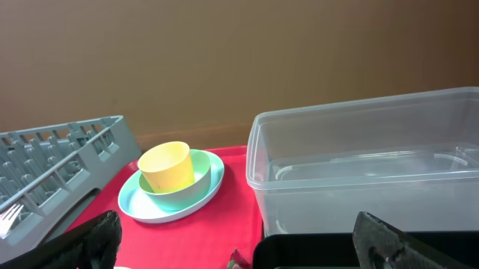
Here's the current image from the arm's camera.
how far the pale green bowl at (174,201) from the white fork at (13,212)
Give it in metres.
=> That's roughly 0.205 m.
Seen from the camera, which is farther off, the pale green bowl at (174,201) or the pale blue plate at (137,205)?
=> It would be the pale blue plate.
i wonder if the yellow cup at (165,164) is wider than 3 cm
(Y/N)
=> Y.
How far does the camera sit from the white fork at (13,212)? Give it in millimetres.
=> Approximately 315 mm.
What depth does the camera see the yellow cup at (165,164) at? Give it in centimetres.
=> It's about 35.2 cm away.
